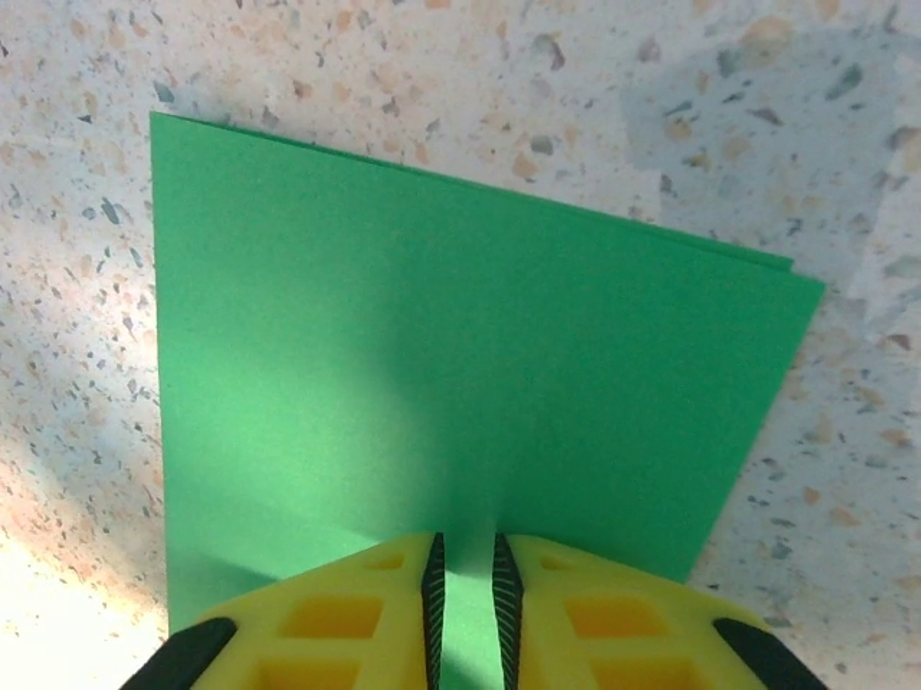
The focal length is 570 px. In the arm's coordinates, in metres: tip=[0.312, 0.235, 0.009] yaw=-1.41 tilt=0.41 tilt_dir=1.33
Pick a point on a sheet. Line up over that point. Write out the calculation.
Sheet: at (432, 375)
Spot straight below the gripper: (472, 556)
Error right in the image ≈ -0.005 m
Error up in the image ≈ 0.032 m
Image right, in the arm's axes = (cos(yaw), sin(yaw)) = (cos(-1.41), sin(-1.41)) = (0.160, -0.987)
Image up, in the arm's axes = (-sin(yaw), cos(yaw)) = (0.987, 0.160)
Move = error right × image right + error up × image up = -0.005 × (0.160, -0.987) + 0.032 × (0.987, 0.160) = (0.031, 0.010) m
Target = tip + move = (0.312, 0.235) + (0.031, 0.010) = (0.343, 0.245) m
Distance to move = √(0.031² + 0.010²) = 0.033 m
Lined up before moving (within 0.02 m)? 0.033 ≥ 0.02, so no
